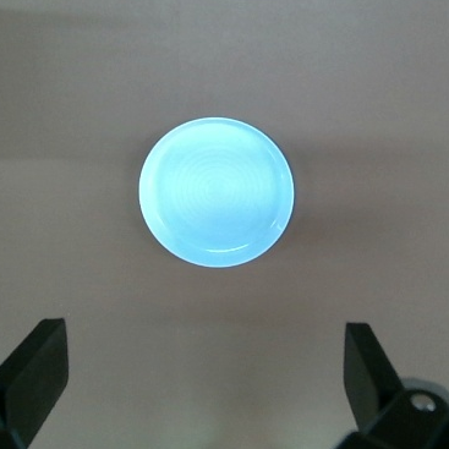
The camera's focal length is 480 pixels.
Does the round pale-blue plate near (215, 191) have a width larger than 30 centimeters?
no

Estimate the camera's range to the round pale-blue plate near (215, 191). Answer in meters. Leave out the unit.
0.583

